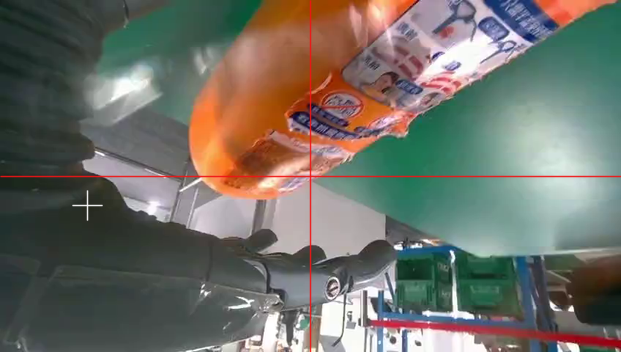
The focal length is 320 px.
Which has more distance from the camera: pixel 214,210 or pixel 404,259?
Pixel 404,259.
